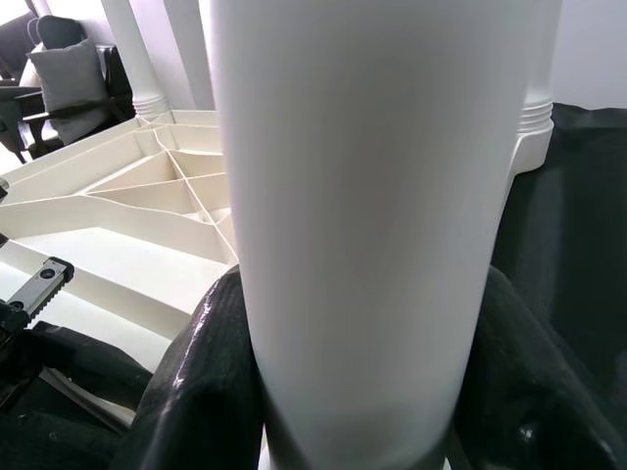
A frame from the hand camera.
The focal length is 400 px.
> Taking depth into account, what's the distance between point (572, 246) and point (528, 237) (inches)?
1.1
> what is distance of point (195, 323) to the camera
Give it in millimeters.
62
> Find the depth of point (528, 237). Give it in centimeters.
30.0
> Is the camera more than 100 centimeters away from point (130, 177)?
No.
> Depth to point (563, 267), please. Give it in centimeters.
26.9
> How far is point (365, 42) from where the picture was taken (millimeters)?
43
